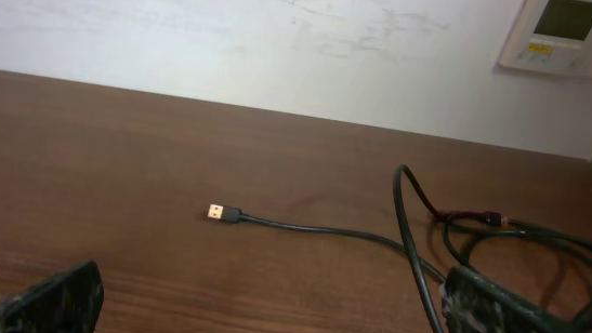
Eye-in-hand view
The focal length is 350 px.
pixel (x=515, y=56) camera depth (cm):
56.1
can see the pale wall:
True.
